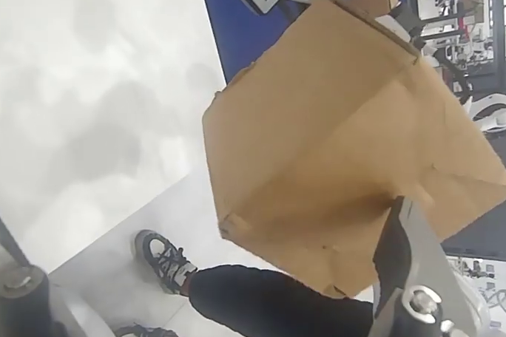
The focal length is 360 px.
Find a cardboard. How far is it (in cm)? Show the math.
Location: (341, 123)
Endpoints: (255, 253), (436, 73)
Apparent size = √((436 - 255)² + (253 - 73)²) = 255 px
Physical size ≈ 8.2 cm
Distance = focal length × physical size / apparent size = 360 × 8.2 / 255 = 11.6 cm
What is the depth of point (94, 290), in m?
1.14
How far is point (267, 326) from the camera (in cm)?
88.8
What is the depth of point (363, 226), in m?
0.13
